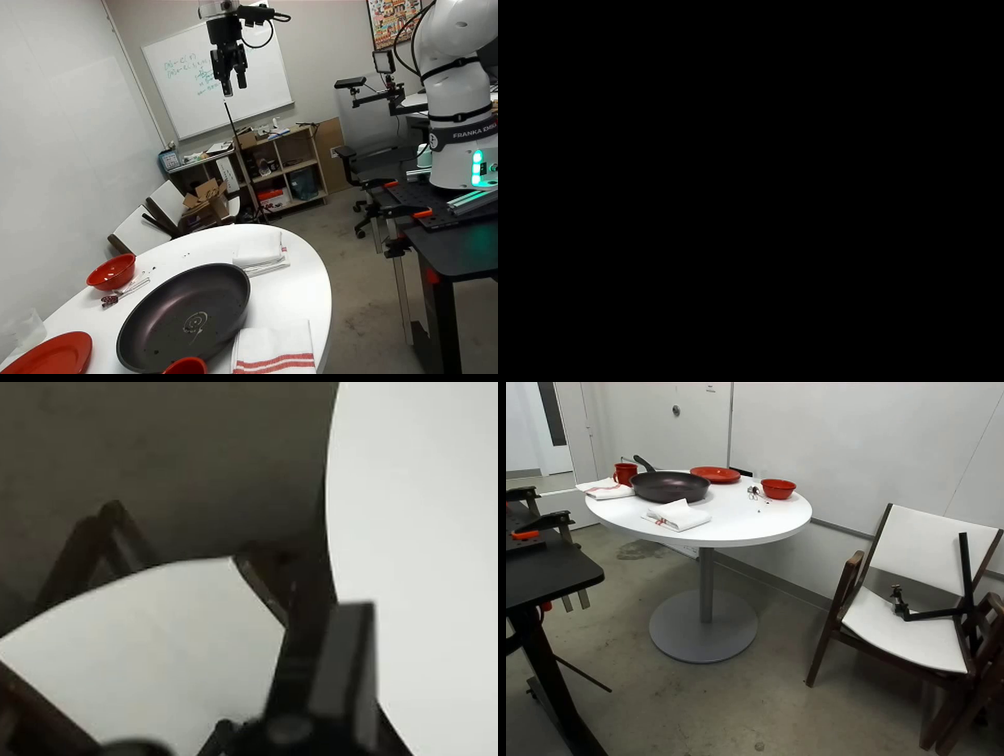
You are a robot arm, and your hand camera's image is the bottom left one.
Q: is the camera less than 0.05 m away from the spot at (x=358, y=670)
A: no
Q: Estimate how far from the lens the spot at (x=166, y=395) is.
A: 1.58 m
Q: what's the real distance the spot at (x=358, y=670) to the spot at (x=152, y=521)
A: 1.65 m
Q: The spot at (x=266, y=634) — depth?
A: 1.36 m
